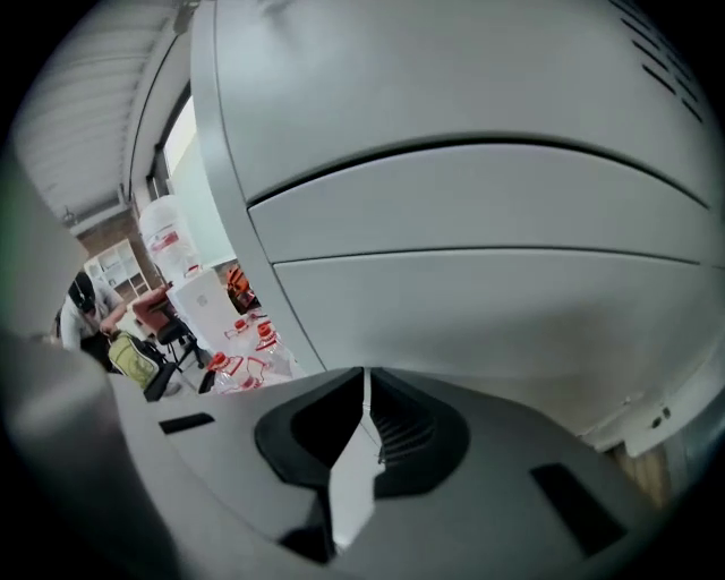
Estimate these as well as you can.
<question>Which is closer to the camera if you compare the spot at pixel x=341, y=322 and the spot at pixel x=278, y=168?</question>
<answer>the spot at pixel x=278, y=168</answer>
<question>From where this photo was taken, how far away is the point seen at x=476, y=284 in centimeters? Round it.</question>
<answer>5 centimeters</answer>
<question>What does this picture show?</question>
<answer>A wide-angle view from a gripper up against a large grey-white panelled object, with clear bottles, a water jug and a person bending over in the room behind.</answer>
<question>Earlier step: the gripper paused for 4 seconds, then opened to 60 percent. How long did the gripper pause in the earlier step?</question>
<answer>The gripper paused for 4 seconds.</answer>
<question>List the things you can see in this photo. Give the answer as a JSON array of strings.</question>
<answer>["large grey-white panelled object", "gripper", "clear plastic bottles with red caps", "large clear water jug", "person", "yellow-green bag", "chair", "white shelf unit", "window"]</answer>
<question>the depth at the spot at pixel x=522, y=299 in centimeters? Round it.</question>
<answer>5 centimeters</answer>
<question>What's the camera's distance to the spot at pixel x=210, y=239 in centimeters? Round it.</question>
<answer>137 centimeters</answer>
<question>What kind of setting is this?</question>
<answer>An indoor room</answer>
